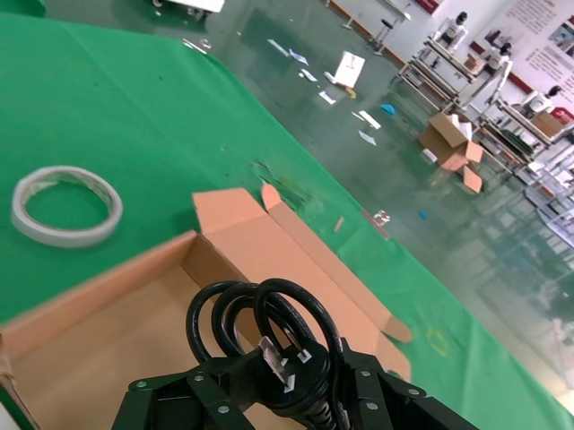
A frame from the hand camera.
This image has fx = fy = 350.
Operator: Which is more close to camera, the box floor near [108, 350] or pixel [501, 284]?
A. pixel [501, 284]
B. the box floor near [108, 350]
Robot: B. the box floor near [108, 350]
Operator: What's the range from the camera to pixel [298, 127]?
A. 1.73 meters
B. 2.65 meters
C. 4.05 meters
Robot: B. 2.65 meters
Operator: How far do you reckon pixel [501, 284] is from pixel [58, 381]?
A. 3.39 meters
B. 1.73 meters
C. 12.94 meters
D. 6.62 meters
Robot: A. 3.39 meters
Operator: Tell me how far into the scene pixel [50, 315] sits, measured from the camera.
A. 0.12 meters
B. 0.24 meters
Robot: B. 0.24 meters
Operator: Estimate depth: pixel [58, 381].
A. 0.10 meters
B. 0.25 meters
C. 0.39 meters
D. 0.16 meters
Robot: B. 0.25 meters
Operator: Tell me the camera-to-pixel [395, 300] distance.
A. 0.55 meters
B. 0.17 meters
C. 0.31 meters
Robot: A. 0.55 meters
